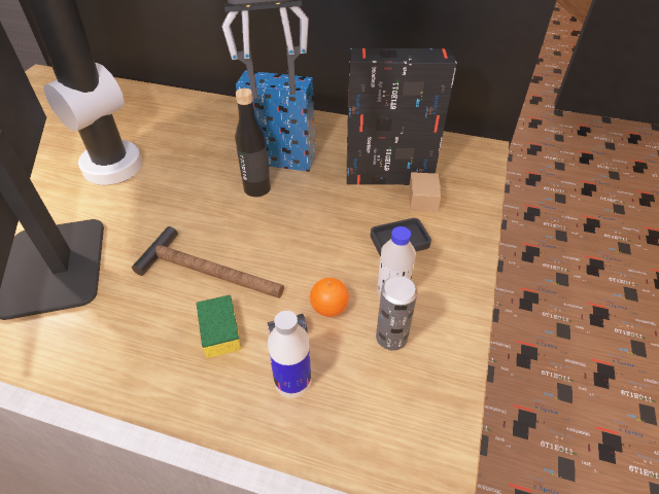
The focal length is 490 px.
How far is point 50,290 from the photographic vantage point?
879 mm

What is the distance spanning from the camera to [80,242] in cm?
96.0

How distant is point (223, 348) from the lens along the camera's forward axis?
788mm

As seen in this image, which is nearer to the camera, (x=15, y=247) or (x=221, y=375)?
(x=221, y=375)

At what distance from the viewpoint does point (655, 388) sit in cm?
170.7

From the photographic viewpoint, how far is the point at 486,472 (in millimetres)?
1517

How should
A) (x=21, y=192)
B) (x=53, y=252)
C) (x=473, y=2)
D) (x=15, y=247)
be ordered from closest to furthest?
(x=21, y=192)
(x=53, y=252)
(x=15, y=247)
(x=473, y=2)

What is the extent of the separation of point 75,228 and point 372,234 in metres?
0.591

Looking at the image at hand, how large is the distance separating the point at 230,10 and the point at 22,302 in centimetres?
63.5

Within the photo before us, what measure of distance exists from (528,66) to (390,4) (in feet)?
1.115

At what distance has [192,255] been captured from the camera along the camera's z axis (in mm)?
917

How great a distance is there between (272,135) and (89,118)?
366 millimetres

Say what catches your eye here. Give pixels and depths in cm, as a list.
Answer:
- monitor [22, 203]: 78.4 cm
- hammer [201, 266]: 90.1 cm
- box [396, 112]: 95.8 cm
- can [395, 312]: 72.4 cm

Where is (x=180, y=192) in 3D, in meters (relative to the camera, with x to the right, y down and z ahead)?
(-0.324, -0.118, 1.074)

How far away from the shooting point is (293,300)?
876mm

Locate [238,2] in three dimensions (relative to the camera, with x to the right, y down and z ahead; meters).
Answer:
(-0.102, -0.274, 0.553)

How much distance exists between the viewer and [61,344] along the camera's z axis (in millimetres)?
815

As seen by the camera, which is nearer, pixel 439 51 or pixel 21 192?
pixel 21 192
